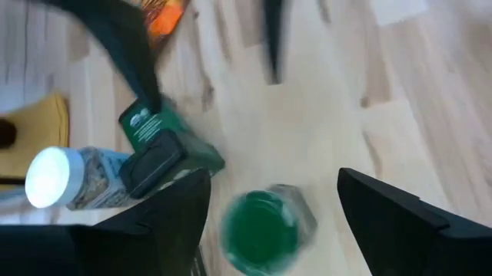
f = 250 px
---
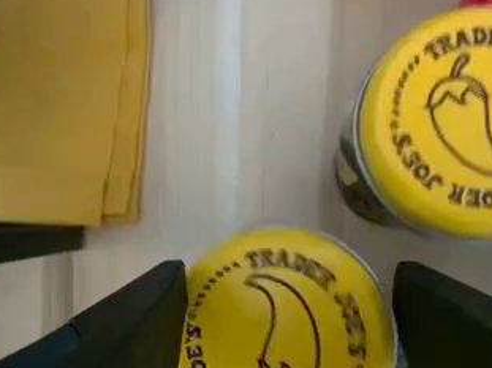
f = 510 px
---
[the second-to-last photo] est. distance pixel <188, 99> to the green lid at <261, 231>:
19.9 centimetres
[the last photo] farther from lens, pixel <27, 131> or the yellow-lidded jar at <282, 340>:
pixel <27, 131>
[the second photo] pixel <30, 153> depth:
22.0 centimetres
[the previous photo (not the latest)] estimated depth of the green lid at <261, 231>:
13.2 centimetres
